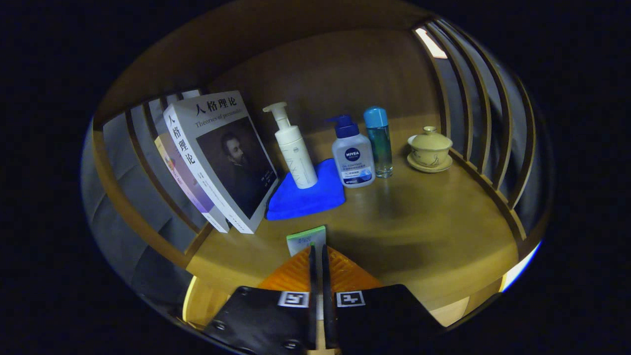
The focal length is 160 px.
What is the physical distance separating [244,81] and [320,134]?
9.43 inches

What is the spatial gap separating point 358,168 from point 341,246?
13.5cm

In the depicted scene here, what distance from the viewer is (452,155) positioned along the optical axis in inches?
9.65

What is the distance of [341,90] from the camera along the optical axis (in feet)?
0.909

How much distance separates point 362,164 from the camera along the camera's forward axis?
241 mm

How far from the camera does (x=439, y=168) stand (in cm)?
21.9

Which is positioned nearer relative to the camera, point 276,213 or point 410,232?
point 410,232

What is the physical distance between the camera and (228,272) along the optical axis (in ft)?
0.585

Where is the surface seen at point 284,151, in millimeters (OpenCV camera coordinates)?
(-51, -49, 261)

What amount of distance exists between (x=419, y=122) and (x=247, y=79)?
39.3 cm

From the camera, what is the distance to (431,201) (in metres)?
0.188

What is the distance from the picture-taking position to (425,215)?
0.566 ft

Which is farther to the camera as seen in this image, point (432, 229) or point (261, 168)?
point (261, 168)

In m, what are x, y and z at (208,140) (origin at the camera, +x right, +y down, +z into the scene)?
(-0.154, -0.062, 0.191)

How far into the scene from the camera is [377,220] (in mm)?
198

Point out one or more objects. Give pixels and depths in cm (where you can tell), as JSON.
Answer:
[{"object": "folded blue cloth", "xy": [306, 197], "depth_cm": 25.5}, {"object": "white foam-pump bottle", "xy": [293, 148], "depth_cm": 25.8}, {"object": "blue cap", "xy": [375, 118], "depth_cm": 20.8}, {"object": "slatted wooden rail", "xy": [141, 163]}, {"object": "wooden countertop", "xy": [420, 217], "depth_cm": 17.4}, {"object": "dark blue pump", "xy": [351, 155], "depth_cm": 23.4}]

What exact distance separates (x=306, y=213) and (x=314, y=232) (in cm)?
4.6
